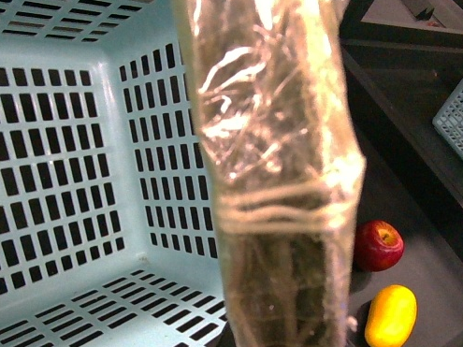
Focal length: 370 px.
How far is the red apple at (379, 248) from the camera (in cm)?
59.5
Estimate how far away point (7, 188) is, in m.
0.28
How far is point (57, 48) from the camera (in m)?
0.28
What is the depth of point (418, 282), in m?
0.65
